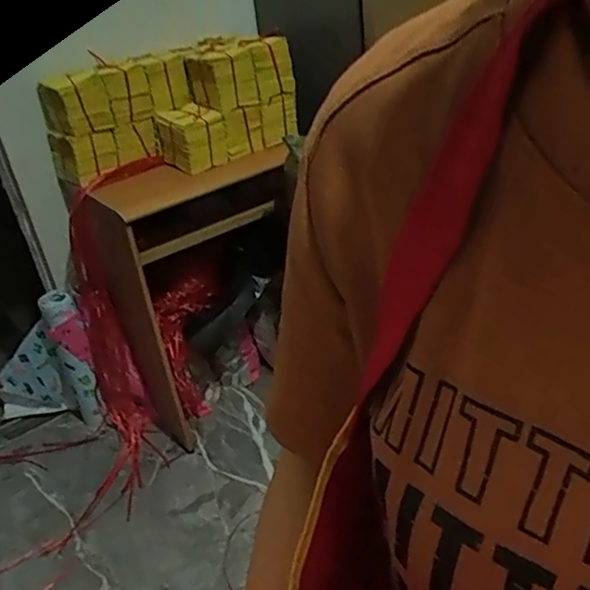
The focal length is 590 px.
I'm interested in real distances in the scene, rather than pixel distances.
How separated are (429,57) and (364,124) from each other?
1.26 inches

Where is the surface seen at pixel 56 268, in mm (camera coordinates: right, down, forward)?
(-815, -90, 2012)

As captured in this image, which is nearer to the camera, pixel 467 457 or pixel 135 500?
pixel 467 457

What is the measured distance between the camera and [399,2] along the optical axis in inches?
67.53

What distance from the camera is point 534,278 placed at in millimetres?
171

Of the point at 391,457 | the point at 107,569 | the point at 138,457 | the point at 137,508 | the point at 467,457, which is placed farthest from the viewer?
the point at 138,457

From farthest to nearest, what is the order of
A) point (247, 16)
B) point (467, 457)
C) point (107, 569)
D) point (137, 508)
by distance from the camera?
point (247, 16), point (137, 508), point (107, 569), point (467, 457)

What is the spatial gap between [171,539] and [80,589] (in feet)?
0.82

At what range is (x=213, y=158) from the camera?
67.01 inches

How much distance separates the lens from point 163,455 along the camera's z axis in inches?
74.28

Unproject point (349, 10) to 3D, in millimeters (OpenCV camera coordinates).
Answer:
(151, -792, 1644)

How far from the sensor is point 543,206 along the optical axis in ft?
0.55

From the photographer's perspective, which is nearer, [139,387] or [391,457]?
[391,457]

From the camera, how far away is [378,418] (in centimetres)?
21.8

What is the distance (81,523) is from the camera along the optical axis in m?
1.69

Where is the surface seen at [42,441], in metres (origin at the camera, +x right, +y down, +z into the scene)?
(-0.844, 0.488, 1.971)

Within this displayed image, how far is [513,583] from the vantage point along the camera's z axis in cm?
17.5

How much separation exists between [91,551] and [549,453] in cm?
168.4

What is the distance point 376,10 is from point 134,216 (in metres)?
0.89

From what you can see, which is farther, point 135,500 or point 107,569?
point 135,500

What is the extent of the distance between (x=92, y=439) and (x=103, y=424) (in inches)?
2.36

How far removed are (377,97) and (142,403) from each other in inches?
78.05

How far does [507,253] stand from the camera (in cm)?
17.7
